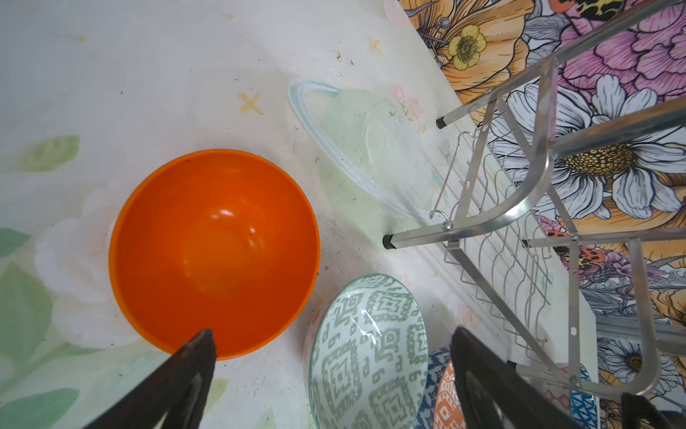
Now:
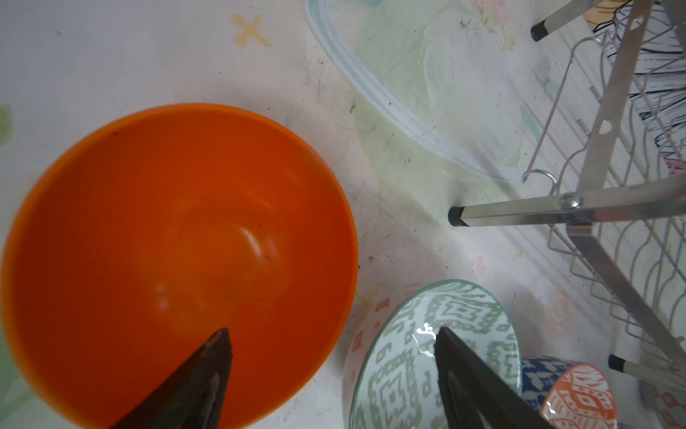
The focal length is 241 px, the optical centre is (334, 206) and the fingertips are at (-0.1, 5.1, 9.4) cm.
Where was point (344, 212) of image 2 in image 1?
[311, 222]
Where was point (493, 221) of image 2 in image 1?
[409, 242]
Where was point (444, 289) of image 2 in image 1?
[374, 283]
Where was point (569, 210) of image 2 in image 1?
[446, 231]
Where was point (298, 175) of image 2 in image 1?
[285, 199]
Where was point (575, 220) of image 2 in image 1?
[450, 238]
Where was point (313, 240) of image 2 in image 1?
[289, 243]
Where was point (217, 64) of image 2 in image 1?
[226, 123]
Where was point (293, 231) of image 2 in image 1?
[275, 238]
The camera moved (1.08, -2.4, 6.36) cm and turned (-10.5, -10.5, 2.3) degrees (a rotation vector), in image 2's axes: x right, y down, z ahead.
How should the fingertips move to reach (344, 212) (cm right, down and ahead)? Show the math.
In image 1: (311, 222)
Lens distortion: small
Without the rotation = (311, 222) rotated by (10.5, 10.5, -2.3) degrees = (355, 178)
Disparity in y = 178 - 212 = -34 px
Pixels from centre = 178 - 206 = -28 px
Depth = (focal length × move down - pixels from centre × move ahead) / disparity = (241 × (-2.4) - (-28) × 6.36) / (-34) = (-578.4 - (-178.08)) / (-34) = -400.32 / (-34) = 11.8 cm
Right of the camera = (x - centre x) × depth / focal length = (344 - 334) × 11.8 / 241 = 0.5 cm
Down from the camera = (y - centre y) × depth / focal length = (212 - 206) × 11.8 / 241 = 0.3 cm
Offset = (right, down, depth) - fingertips = (0.5, 0.3, 11.8) - (-0.1, 5.1, 9.4) = (0.6, -4.8, 2.4) cm
Between the fingers? no
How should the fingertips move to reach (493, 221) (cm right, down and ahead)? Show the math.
In image 1: (409, 242)
Lens distortion: small
Without the rotation = (409, 242) rotated by (10.5, 10.5, -2.3) degrees = (461, 194)
Disparity in x = 461 - 493 = -32 px
Pixels from centre = 461 - 334 = 127 px
Depth = (focal length × move right - pixels from centre × move ahead) / disparity = (241 × 1.08 - 127 × 6.36) / (-32) = (260.28 - 807.72) / (-32) = -547.44 / (-32) = 17.1 cm
Right of the camera = (x - centre x) × depth / focal length = (493 - 334) × 17.1 / 241 = 11.3 cm
Down from the camera = (y - centre y) × depth / focal length = (221 - 206) × 17.1 / 241 = 1.1 cm
Offset = (right, down, depth) - fingertips = (11.3, 1.1, 17.1) - (-0.1, 5.1, 9.4) = (11.4, -4.0, 7.7) cm
Between the fingers? no
